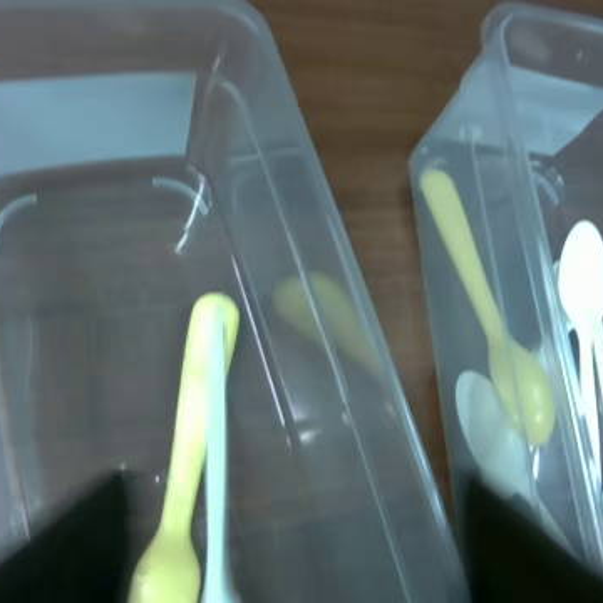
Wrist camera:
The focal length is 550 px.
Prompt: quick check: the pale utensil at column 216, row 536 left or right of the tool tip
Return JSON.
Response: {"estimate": "left"}

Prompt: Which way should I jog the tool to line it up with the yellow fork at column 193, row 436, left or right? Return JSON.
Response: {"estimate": "left"}

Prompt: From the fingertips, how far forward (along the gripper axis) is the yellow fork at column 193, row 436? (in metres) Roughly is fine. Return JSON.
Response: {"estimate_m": 0.11}

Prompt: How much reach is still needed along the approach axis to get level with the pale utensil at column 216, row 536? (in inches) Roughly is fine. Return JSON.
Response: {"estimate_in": 4}

